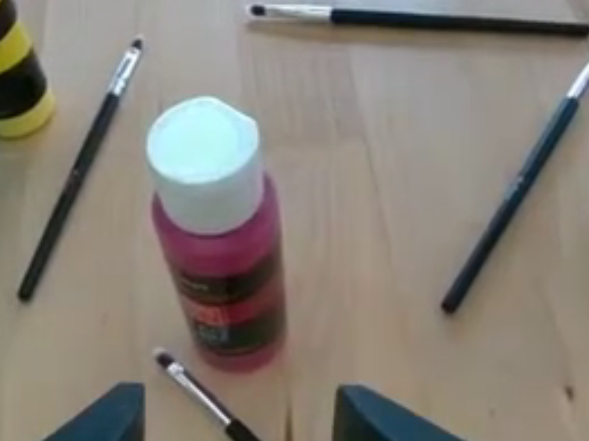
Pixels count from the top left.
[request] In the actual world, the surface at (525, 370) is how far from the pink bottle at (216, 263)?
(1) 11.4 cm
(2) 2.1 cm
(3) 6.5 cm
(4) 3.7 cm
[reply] (1)
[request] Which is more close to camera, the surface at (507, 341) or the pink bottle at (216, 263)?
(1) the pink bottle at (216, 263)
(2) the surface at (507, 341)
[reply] (1)
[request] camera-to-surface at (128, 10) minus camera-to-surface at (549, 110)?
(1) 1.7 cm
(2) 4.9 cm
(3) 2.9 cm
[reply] (2)
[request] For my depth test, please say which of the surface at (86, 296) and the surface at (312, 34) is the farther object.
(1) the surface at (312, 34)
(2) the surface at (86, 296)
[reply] (1)
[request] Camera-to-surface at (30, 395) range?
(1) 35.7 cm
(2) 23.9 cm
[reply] (2)
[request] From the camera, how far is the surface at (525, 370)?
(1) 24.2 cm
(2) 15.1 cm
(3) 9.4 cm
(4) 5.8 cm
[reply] (1)
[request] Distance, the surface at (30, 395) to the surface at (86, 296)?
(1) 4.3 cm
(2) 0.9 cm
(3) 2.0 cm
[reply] (1)
